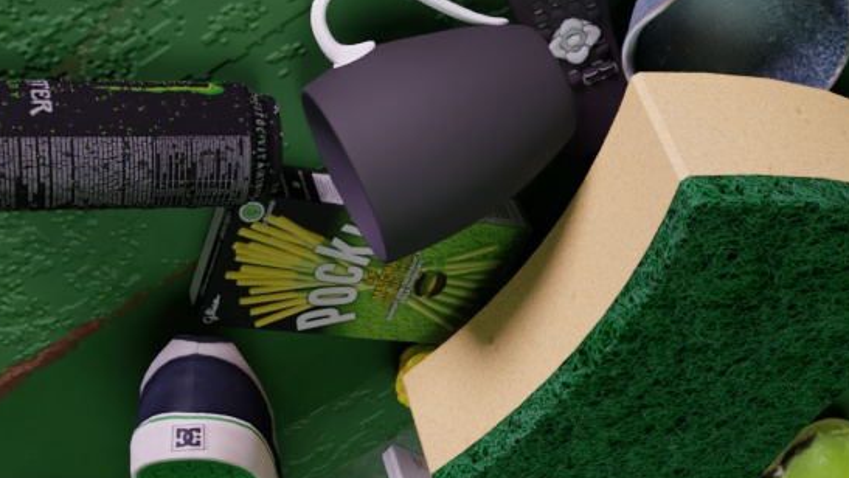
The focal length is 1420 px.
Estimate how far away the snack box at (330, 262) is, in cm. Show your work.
Edge pixels: (204, 242), (503, 266)
Real span ≈ 14.6 cm
Apparent span = √((503 - 204)² + (266 - 242)²) = 300 px
Distance = focal length × real span / apparent span = 1420 × 14.6 / 300 = 69.1 cm
